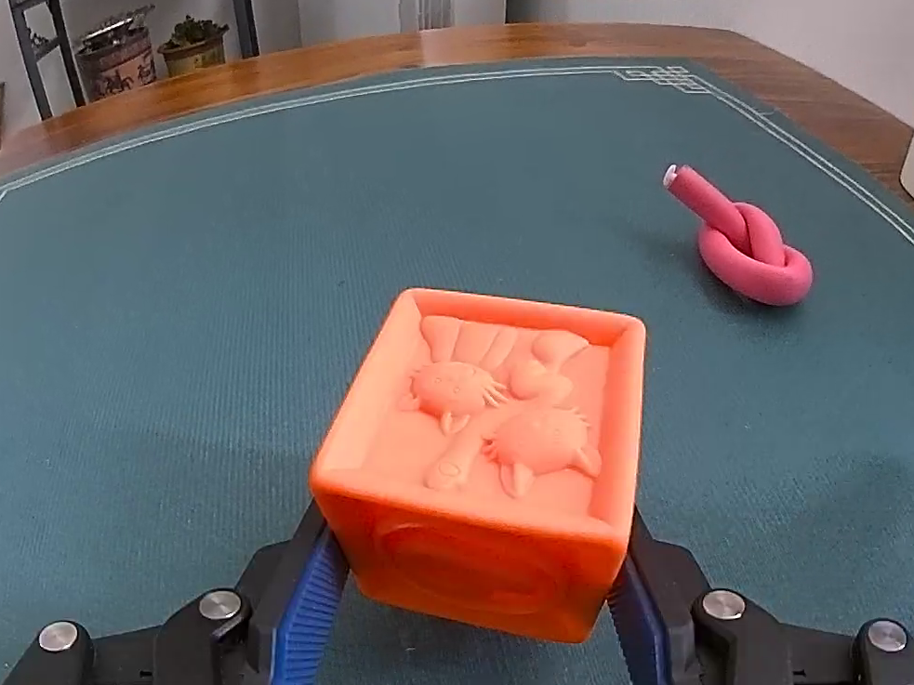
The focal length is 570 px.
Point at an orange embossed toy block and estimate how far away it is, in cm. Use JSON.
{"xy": [483, 473], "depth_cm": 9.1}
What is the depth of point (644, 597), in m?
0.079
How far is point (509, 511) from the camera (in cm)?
8.4
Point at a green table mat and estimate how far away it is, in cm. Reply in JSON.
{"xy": [186, 296], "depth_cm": 24.1}
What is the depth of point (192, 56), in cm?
118.2
